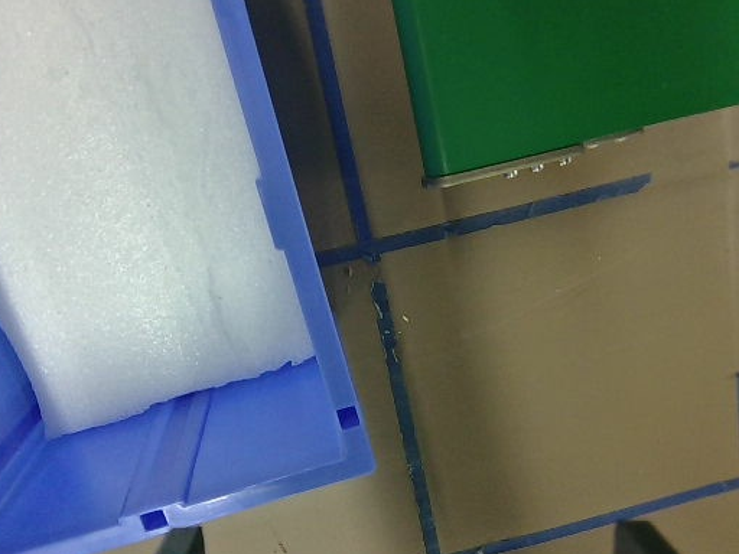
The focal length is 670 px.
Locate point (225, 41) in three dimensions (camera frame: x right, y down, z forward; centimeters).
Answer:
(-5.4, -8.9, 25.2)

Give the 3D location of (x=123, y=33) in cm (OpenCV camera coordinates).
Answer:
(-12.4, -12.2, 33.7)

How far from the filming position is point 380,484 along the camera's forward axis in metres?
0.454

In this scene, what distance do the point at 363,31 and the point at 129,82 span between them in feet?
0.430

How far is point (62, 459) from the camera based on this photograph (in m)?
0.359

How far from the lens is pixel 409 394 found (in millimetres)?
440

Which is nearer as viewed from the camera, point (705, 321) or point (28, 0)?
point (28, 0)

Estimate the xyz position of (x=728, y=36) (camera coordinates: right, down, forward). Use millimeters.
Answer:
(178, -119, 338)

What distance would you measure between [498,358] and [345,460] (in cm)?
17.9

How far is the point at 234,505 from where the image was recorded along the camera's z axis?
0.292 meters

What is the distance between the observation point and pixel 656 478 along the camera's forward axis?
0.482 meters

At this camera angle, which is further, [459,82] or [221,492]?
[459,82]

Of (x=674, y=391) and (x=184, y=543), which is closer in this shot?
(x=184, y=543)

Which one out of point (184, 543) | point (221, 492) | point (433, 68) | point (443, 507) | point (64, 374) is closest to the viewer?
point (184, 543)

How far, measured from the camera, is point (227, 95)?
13.76 inches

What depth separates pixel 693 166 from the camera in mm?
426

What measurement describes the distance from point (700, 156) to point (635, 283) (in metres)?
0.088

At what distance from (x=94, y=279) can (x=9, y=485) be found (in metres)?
0.115

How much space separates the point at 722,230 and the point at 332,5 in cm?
28.5

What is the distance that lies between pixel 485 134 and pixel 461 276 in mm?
113

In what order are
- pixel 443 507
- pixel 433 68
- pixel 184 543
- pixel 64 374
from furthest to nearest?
pixel 443 507 → pixel 64 374 → pixel 433 68 → pixel 184 543

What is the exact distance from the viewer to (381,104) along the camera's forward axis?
39.1 centimetres

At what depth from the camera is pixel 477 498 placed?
1.531 ft
